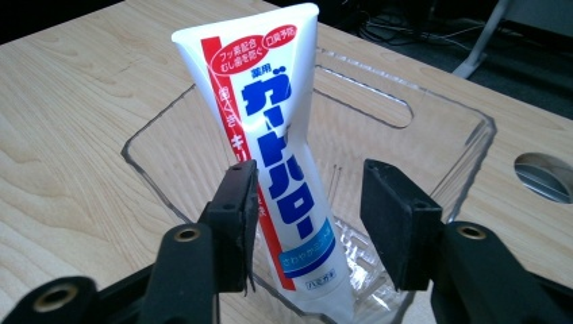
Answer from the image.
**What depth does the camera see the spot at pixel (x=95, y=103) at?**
Approximately 28.9 cm

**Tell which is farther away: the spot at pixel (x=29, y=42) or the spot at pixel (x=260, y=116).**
The spot at pixel (x=29, y=42)

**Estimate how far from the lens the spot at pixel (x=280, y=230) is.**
Approximately 12.6 cm

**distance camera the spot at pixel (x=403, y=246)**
Approximately 7.3 cm

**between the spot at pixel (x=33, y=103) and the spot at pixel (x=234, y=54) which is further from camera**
The spot at pixel (x=33, y=103)

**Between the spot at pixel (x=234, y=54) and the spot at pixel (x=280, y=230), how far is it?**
Approximately 7.5 cm

